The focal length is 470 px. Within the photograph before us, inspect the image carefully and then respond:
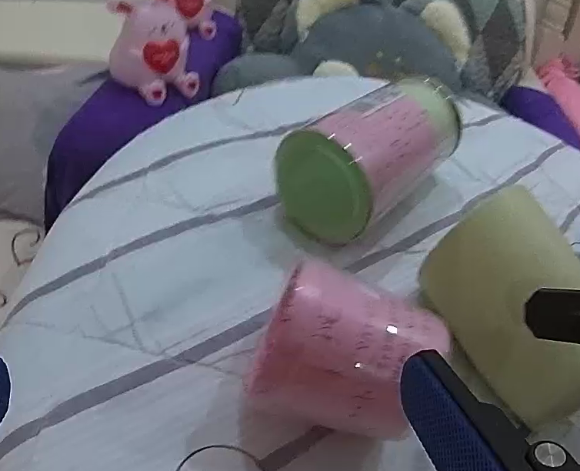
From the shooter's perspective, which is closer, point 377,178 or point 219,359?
point 219,359

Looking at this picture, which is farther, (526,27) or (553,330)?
(526,27)

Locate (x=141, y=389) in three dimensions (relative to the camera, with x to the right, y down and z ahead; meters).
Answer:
(-0.060, 0.065, 0.184)

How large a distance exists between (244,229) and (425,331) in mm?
129

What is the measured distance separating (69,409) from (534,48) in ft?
4.385

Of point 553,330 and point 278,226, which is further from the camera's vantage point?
point 278,226

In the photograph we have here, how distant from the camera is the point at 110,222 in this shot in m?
0.251

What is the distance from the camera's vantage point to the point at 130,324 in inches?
8.10

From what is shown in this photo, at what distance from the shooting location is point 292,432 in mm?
186

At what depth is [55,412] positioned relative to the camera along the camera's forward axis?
16.7 cm

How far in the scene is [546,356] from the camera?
0.607 ft

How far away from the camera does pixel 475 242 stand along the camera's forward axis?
0.686 ft

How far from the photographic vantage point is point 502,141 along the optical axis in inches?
16.40

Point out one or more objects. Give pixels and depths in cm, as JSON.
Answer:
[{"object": "tipped pink cup", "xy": [335, 351], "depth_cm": 15.6}, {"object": "striped quilt", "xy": [135, 266], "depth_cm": 23.0}]

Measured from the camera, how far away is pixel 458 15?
875 millimetres

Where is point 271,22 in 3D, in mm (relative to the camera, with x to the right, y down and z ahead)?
(-26, -445, 929)

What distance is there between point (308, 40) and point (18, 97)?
58.5 centimetres

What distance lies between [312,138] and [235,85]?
1.904 feet
